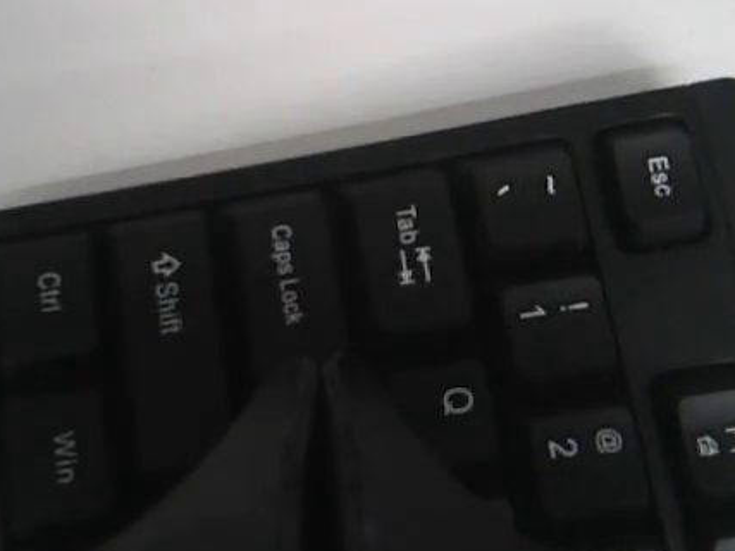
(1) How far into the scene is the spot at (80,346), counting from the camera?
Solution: The depth is 13.0 cm.
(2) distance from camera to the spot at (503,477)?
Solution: 12.5 cm.
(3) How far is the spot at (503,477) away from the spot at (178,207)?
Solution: 6.4 cm
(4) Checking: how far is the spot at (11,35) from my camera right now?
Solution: Roughly 15.3 cm from the viewpoint.
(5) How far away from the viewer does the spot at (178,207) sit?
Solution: Depth: 13.4 cm.
